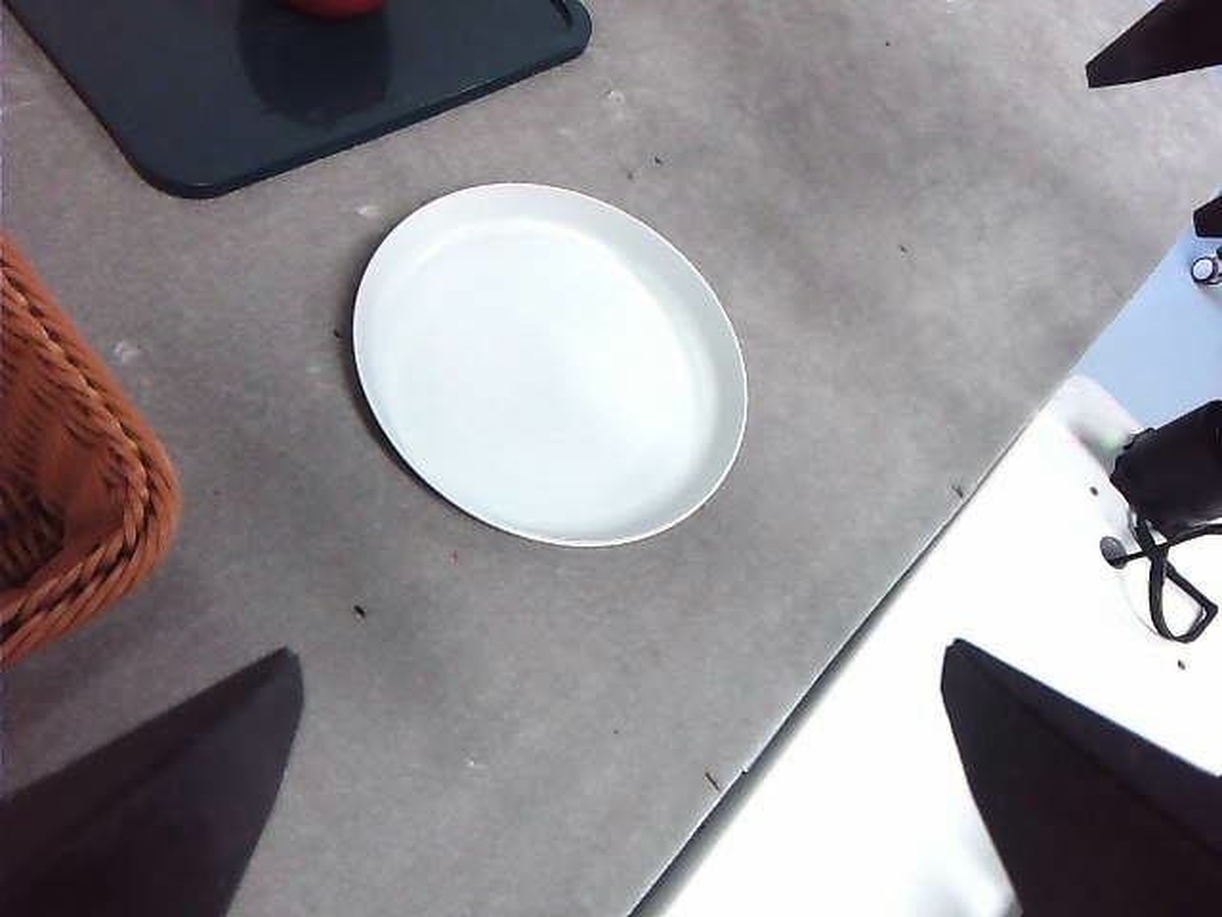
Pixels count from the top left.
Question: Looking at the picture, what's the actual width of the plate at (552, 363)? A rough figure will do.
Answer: 188 millimeters

